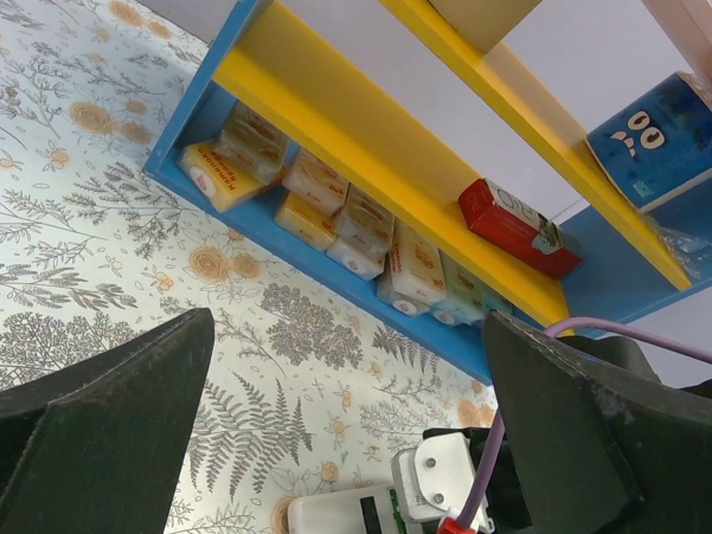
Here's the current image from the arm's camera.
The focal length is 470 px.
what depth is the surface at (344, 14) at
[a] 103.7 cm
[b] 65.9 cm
b
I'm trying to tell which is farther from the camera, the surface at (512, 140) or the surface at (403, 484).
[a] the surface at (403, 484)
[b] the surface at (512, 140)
b
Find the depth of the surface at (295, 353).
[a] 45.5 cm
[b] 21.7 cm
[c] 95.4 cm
a
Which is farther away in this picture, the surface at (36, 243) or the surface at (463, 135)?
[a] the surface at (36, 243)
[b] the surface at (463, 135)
b
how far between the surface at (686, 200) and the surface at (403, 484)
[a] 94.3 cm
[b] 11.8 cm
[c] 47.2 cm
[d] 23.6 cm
c
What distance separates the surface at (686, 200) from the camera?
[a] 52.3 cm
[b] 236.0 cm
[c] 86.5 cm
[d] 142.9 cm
a
